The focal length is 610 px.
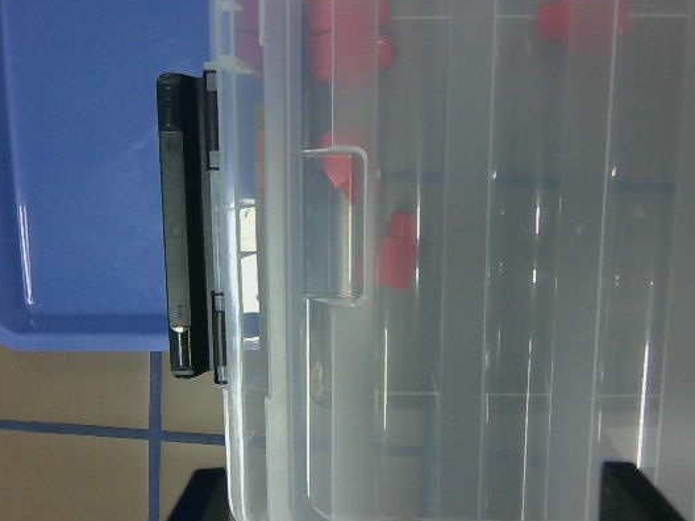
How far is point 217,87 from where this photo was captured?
32.5cm

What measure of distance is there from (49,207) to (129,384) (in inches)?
6.46

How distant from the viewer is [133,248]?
51.4 cm

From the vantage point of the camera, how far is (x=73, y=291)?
20.56 inches

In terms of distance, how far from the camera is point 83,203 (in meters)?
0.511

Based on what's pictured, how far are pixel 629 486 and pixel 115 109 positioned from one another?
1.561 ft

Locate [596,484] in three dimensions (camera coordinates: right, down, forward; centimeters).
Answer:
(11.5, 10.3, 27.8)

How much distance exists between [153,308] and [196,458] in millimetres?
138

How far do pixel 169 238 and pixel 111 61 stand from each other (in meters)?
0.220

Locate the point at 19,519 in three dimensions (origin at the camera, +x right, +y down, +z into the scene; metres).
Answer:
(-0.297, 0.234, 0.558)

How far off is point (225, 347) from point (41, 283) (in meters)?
0.260

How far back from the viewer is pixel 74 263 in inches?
20.42

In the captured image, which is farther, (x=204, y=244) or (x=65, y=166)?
(x=65, y=166)

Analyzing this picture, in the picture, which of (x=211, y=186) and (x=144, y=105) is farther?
(x=144, y=105)

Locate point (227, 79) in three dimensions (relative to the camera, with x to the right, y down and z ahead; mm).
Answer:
(-63, -95, 322)

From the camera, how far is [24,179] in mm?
510

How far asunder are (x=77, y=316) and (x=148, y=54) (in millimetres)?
226

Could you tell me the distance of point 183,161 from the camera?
0.348 meters

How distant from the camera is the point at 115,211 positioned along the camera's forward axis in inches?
20.09

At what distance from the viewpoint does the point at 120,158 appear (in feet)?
1.652

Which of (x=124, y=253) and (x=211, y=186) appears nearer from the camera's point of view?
(x=211, y=186)
